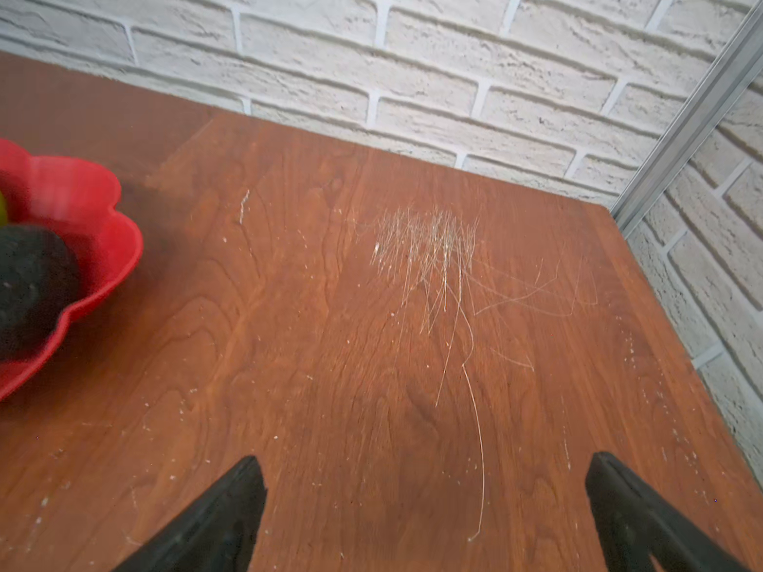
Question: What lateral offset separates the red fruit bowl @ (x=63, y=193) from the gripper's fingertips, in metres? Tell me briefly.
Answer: About 0.285 meters left.

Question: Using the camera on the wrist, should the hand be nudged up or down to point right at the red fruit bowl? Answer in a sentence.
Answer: Move up in the image.

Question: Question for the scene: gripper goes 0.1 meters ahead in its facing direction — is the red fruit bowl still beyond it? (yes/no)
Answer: yes

